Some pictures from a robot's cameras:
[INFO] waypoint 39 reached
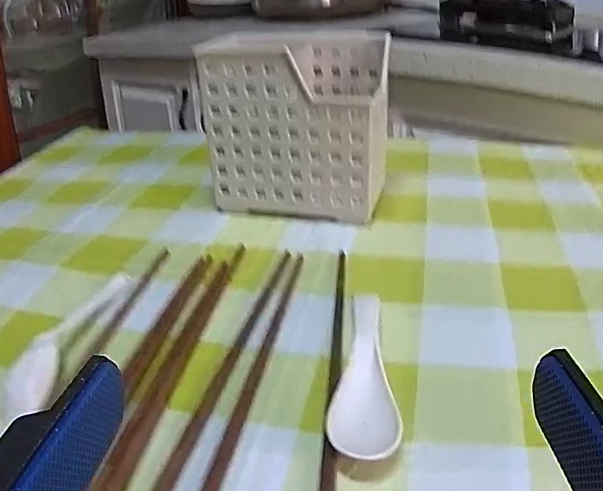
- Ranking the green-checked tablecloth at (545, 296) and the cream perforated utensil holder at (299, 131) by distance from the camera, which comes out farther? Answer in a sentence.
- Of the green-checked tablecloth at (545, 296) and the cream perforated utensil holder at (299, 131), the more remote from the camera is the cream perforated utensil holder.
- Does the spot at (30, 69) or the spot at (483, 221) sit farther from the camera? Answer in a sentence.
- Out of the spot at (30, 69) and the spot at (483, 221), the one further from the camera is the spot at (30, 69).
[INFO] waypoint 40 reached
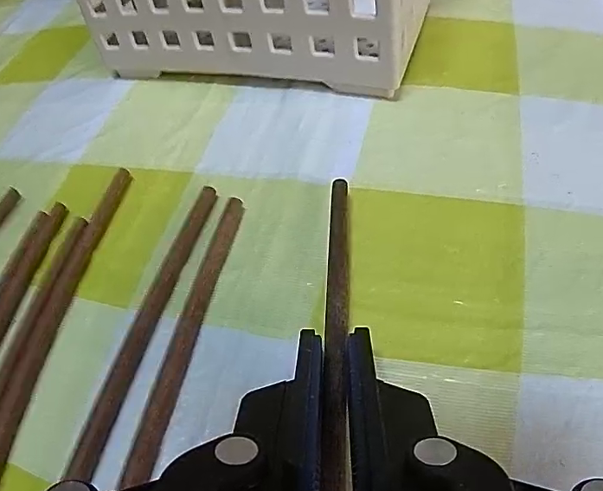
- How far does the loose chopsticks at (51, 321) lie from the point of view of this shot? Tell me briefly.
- The loose chopsticks at (51, 321) sit 154 mm from the camera.
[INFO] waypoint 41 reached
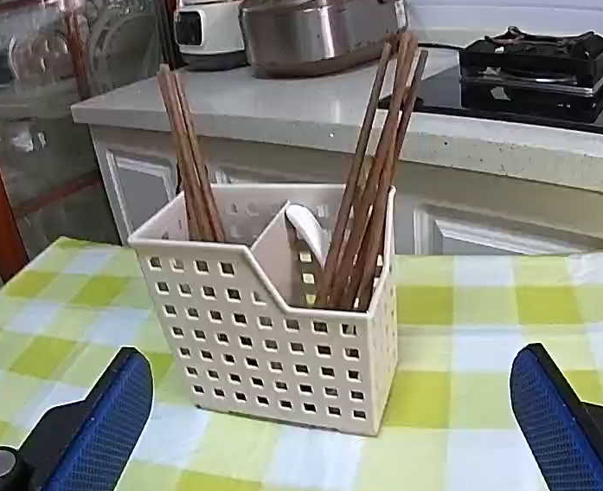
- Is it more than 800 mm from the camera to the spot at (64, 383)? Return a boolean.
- false
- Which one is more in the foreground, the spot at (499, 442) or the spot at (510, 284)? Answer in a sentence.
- Between the spot at (510, 284) and the spot at (499, 442), the nearer to the camera turns out to be the spot at (499, 442).
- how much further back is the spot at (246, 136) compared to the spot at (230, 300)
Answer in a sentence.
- Along the optical axis, the spot at (246, 136) is offset behind the spot at (230, 300) by 470 mm.
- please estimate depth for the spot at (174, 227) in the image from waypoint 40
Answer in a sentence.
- Relative to the camera, the spot at (174, 227) in the image from waypoint 40 sits at a depth of 174 mm.
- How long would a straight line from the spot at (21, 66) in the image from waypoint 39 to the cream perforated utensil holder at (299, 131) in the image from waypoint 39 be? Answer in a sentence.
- The estimated distance from the cream perforated utensil holder at (299, 131) in the image from waypoint 39 to the spot at (21, 66) in the image from waypoint 39 is 1137 mm.
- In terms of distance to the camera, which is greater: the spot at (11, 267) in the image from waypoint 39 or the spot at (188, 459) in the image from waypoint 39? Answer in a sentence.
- Comparing how far the spot at (11, 267) in the image from waypoint 39 and the spot at (188, 459) in the image from waypoint 39 are from the camera, the farther is the spot at (11, 267) in the image from waypoint 39.
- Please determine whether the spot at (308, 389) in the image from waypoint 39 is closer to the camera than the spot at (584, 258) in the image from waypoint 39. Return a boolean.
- true
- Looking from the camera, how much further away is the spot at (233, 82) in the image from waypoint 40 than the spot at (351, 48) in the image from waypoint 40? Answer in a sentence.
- The additional distance from the camera to the spot at (233, 82) in the image from waypoint 40, beyond the spot at (351, 48) in the image from waypoint 40, is 37 mm.
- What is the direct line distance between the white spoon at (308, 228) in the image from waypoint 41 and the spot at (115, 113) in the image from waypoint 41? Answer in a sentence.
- The real-world distance between the white spoon at (308, 228) in the image from waypoint 41 and the spot at (115, 113) in the image from waypoint 41 is approximately 800 mm.
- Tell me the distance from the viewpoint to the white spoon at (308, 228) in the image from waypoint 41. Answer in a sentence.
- The distance between the lens and the white spoon at (308, 228) in the image from waypoint 41 is 343 mm.
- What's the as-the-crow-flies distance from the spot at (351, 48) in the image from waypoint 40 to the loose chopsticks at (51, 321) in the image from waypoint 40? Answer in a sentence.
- The distance of the spot at (351, 48) in the image from waypoint 40 from the loose chopsticks at (51, 321) in the image from waypoint 40 is about 138 mm.
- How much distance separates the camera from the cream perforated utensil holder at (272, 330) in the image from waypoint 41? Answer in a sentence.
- From the lens, the cream perforated utensil holder at (272, 330) in the image from waypoint 41 is about 313 mm away.
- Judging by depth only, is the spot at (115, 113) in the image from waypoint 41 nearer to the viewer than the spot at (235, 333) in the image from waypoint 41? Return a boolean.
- false
